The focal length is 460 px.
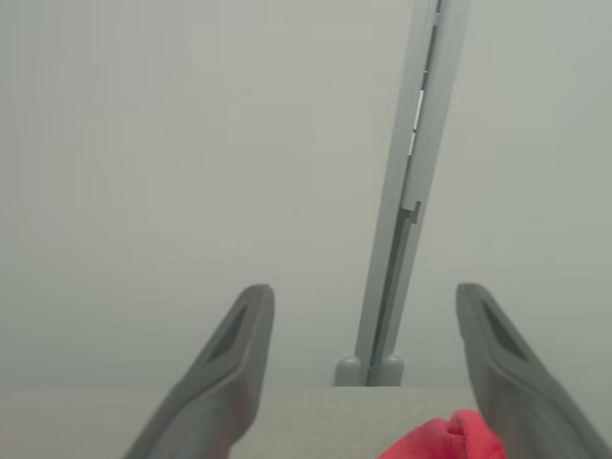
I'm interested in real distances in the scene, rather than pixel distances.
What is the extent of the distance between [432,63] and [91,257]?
1.683ft

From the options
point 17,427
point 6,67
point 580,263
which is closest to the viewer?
point 17,427

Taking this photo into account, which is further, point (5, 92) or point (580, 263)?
point (580, 263)

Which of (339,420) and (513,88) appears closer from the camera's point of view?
(339,420)

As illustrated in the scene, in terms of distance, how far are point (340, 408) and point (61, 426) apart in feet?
0.693

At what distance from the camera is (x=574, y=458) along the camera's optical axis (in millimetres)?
57

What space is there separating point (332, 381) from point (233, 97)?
0.444m

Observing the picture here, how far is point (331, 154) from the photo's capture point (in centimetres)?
63.4

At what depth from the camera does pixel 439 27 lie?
2.012ft

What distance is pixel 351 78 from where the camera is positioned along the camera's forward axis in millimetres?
611

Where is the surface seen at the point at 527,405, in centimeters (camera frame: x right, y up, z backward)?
(3.5, -2.8, -6.7)

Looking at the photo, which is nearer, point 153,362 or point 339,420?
point 339,420

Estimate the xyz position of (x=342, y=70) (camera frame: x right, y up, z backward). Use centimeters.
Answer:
(4.9, 20.4, -60.7)

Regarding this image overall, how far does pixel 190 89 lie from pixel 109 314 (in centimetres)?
31.5

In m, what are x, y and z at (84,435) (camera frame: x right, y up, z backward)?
(-0.155, -0.146, -0.337)

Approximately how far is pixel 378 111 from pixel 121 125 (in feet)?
1.043

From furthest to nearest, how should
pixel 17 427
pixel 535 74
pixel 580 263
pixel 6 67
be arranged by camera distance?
pixel 580 263 > pixel 535 74 > pixel 6 67 > pixel 17 427

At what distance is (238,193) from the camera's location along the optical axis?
0.631 metres

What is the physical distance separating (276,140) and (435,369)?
458mm

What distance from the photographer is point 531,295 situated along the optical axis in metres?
0.732

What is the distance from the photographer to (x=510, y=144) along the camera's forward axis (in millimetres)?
659

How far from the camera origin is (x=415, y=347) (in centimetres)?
73.8

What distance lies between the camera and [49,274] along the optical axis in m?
0.627
